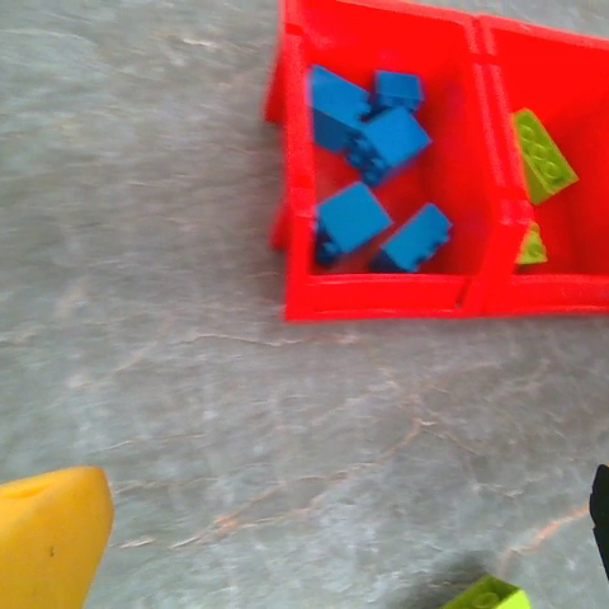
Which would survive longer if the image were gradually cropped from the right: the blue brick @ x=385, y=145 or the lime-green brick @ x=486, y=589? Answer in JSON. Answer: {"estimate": "the blue brick"}
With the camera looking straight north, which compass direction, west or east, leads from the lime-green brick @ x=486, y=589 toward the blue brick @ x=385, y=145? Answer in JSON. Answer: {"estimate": "west"}
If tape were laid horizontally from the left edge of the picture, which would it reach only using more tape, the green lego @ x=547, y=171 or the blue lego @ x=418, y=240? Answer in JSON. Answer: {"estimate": "the green lego"}
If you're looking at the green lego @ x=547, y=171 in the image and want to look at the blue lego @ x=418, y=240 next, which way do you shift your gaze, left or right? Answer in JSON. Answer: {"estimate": "left"}
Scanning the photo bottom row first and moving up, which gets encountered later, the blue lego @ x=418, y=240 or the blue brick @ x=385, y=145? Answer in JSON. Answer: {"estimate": "the blue brick"}
